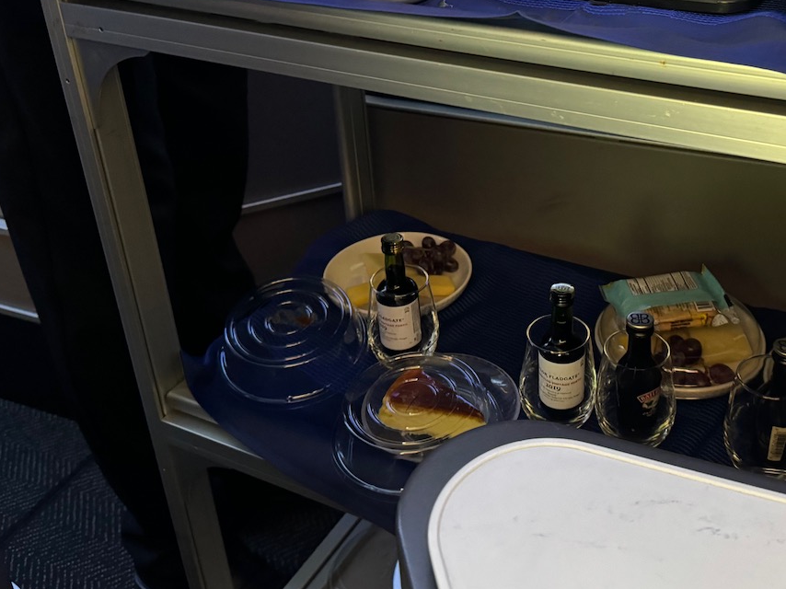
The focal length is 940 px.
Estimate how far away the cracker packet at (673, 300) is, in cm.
103.1
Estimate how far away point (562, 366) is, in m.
0.896
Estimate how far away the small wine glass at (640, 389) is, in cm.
86.5
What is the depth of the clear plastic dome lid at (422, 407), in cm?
92.0
